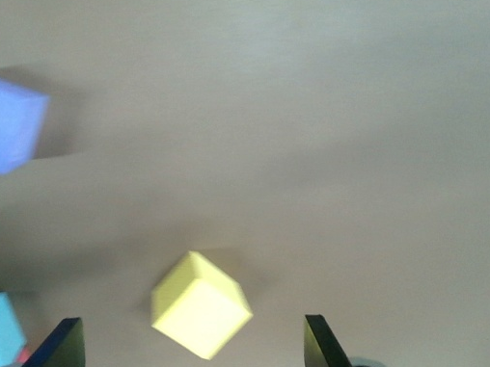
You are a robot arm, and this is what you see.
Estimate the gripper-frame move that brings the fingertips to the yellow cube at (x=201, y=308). Left by 4 millimeters, down by 67 millimeters, forward by 159 millimeters
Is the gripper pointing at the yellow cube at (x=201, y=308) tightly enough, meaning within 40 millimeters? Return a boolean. False
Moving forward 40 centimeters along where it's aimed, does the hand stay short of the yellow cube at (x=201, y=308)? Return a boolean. False
